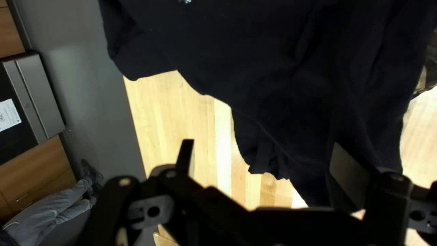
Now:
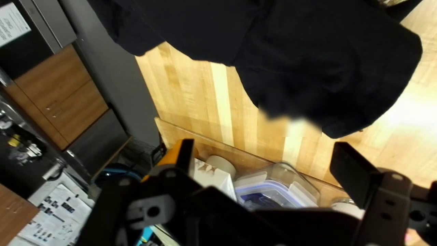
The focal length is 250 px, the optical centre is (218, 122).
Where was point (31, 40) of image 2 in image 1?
[19, 131]
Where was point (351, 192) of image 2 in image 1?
on the gripper
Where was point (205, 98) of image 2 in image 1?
hidden
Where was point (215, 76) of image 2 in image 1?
hidden
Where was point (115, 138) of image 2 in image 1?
hidden
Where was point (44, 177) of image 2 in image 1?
out of view
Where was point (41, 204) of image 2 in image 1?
out of view
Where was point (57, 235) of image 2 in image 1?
out of view
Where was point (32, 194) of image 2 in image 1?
out of view
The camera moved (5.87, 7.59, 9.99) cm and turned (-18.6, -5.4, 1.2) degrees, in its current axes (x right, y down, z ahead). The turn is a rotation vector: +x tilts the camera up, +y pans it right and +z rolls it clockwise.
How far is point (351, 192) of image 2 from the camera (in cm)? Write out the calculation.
Same point in image 1: it moves with the camera, so can't triangulate
Estimated depth ≈ 13.9 cm
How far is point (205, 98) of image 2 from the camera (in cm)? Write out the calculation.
Same point in image 1: hidden, so can't triangulate
Estimated depth ≈ 47.8 cm
